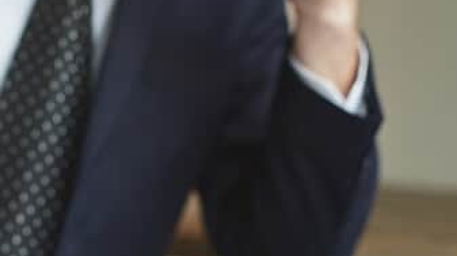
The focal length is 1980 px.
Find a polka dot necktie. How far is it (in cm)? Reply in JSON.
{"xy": [33, 142], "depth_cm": 155.2}
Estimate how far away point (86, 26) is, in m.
1.57
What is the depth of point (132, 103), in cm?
160.3
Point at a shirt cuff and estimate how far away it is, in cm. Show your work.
Position in the image: (331, 88)
Endpoints: (290, 67), (364, 90)
Size in the image = sqrt((364 - 290)**2 + (90 - 67)**2) = 77 px
True size ~ 6.0 cm
Depth = focal length * true size / size in the image = 1980 * 6.0 / 77 = 154.3 cm
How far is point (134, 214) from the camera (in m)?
1.64
